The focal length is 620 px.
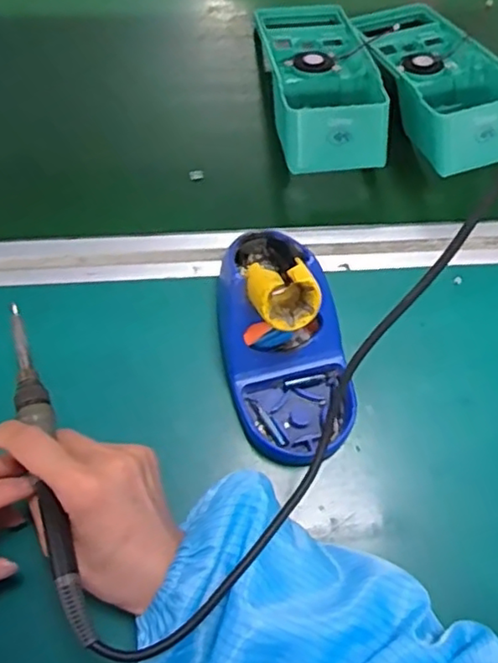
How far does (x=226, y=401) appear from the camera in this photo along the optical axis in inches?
16.68

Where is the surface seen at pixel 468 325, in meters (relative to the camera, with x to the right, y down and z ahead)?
(0.160, -0.004, 0.450)

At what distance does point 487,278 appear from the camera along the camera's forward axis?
1.543 ft

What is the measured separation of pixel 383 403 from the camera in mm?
426

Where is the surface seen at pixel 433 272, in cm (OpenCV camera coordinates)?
(8.9, -2.8, 29.9)

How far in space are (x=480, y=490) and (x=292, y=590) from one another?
0.156 metres

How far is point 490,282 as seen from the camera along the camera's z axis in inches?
18.45

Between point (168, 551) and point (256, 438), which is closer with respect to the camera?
point (168, 551)

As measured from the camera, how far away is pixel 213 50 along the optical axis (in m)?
0.555

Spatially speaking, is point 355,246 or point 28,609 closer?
point 28,609

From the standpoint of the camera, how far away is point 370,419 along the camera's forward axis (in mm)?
421

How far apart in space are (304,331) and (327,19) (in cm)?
30.2

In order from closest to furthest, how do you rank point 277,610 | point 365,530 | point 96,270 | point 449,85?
point 277,610, point 365,530, point 96,270, point 449,85

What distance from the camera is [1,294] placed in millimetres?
451

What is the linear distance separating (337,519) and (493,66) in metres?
0.383

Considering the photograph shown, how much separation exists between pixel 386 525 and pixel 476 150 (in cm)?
29.4

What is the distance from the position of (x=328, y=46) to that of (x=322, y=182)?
13.0 centimetres

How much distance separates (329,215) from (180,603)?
312mm

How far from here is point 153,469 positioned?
361 millimetres

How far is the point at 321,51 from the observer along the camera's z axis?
1.775 feet

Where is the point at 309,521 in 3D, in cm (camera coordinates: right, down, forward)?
(3.8, 12.1, 38.6)

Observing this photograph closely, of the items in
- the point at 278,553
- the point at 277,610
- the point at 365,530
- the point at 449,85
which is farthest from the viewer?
the point at 449,85
